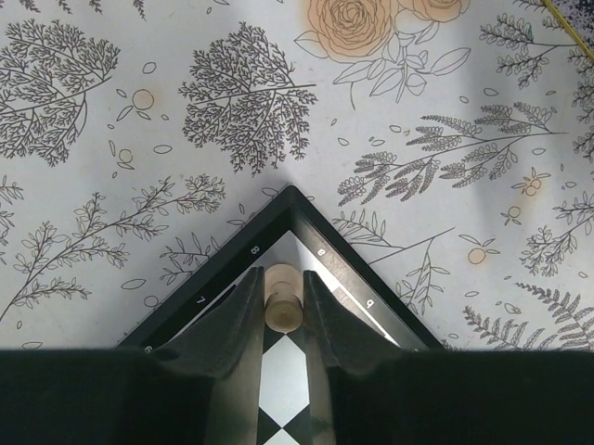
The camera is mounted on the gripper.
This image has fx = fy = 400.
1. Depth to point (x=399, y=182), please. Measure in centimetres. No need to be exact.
about 19 centimetres
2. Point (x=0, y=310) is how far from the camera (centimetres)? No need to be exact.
about 18 centimetres
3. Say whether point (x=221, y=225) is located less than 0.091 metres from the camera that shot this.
no
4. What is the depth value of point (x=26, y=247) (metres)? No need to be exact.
about 0.18 metres
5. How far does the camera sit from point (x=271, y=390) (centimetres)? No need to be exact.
about 18 centimetres
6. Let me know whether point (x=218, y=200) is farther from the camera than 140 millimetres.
yes
